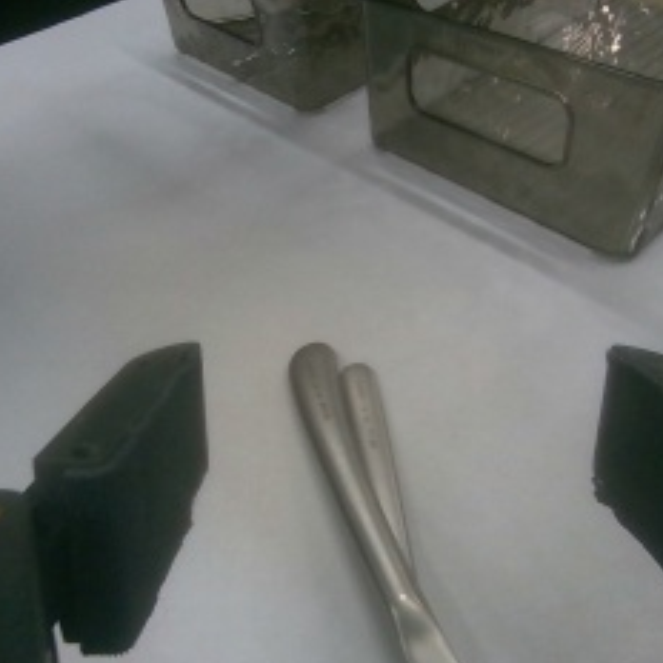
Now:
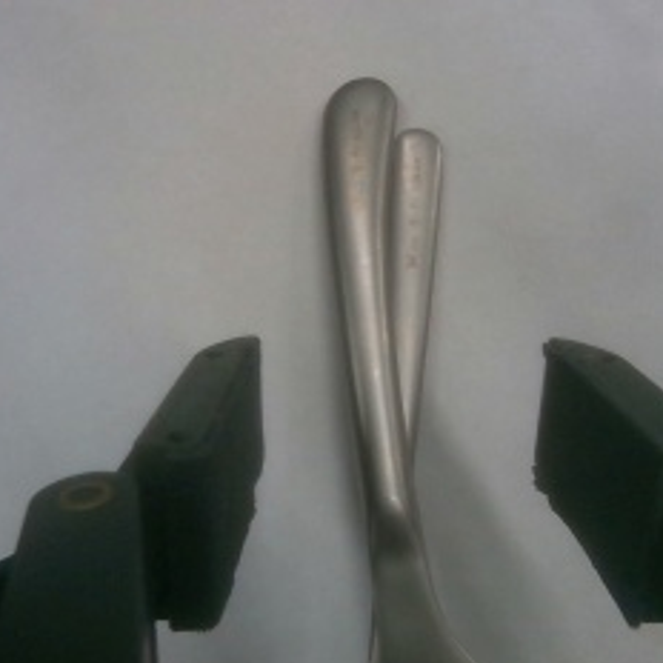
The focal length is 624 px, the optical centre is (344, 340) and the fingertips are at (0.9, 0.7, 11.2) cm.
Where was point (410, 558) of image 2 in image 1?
[429, 638]
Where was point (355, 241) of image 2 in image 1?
[328, 438]
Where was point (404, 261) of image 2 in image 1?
[367, 444]
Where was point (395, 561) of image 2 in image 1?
[418, 641]
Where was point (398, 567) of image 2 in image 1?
[421, 645]
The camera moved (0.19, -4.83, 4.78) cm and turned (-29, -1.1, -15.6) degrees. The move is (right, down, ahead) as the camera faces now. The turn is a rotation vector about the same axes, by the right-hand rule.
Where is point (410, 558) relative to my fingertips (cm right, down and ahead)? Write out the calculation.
Same point in image 1: (429, 638)
Lens distortion: small
Corrected for the turn = (429, 638) rotated by (29, 1.1, 15.6) degrees = (398, 318)
Parallax in y = 318 - 558 = -240 px
Pixels from centre = 318 - 340 = -22 px
Depth = (focal length × move down - pixels from centre × move ahead) / parallax = (624 × (-4.83) - (-22) × 4.78) / (-240) = (-3013.92 - (-105.16)) / (-240) = -2908.76 / (-240) = 12.1 cm
Right of the camera = (x - centre x) × depth / focal length = (410 - 344) × 12.1 / 624 = 1.3 cm
Down from the camera = (y - centre y) × depth / focal length = (558 - 340) × 12.1 / 624 = 4.2 cm
Offset = (right, down, depth) - fingertips = (1.3, 4.2, 12.1) - (0.9, 0.7, 11.2) = (0.4, 3.5, 0.9) cm
Would the fingertips close on that exact spot? no
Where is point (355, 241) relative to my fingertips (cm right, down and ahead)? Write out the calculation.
Same point in image 1: (328, 438)
Lens distortion: small
Corrected for the turn = (328, 438) rotated by (29, 1.1, 15.6) degrees = (358, 109)
Parallax in y = 109 - 241 = -132 px
Pixels from centre = 109 - 340 = -231 px
Depth = (focal length × move down - pixels from centre × move ahead) / parallax = (624 × (-4.83) - (-231) × 4.78) / (-132) = (-3013.92 - (-1104.18)) / (-132) = -1909.74 / (-132) = 14.5 cm
Right of the camera = (x - centre x) × depth / focal length = (355 - 344) × 14.5 / 624 = 0.3 cm
Down from the camera = (y - centre y) × depth / focal length = (241 - 340) × 14.5 / 624 = -2.3 cm
Offset = (right, down, depth) - fingertips = (0.3, -2.3, 14.5) - (0.9, 0.7, 11.2) = (-0.6, -3.0, 3.3) cm
Would the fingertips close on that exact spot? no
